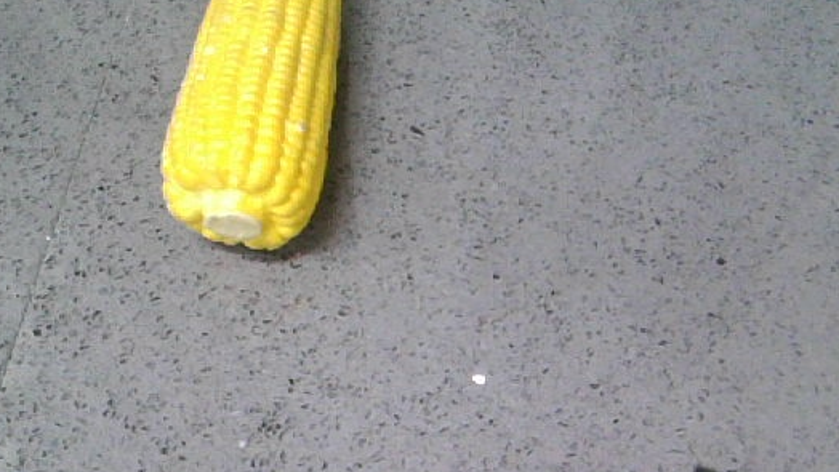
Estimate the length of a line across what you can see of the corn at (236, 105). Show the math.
Actual span: about 5.0 cm
Edges: (176, 98), (331, 117)
Span in pixels = sqrt((331 - 176)^2 + (117 - 98)^2) = 156 px
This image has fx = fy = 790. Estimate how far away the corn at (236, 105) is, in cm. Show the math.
Depth = focal length * actual span / span in pixels = 790 * 5.0 / 156 = 25.3 cm
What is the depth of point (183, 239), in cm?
27.7
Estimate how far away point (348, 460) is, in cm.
24.0
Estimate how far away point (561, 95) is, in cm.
32.5
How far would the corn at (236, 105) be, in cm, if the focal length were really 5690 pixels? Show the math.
Depth = focal length * actual span / span in pixels = 5690 * 5.0 / 156 = 182.4 cm
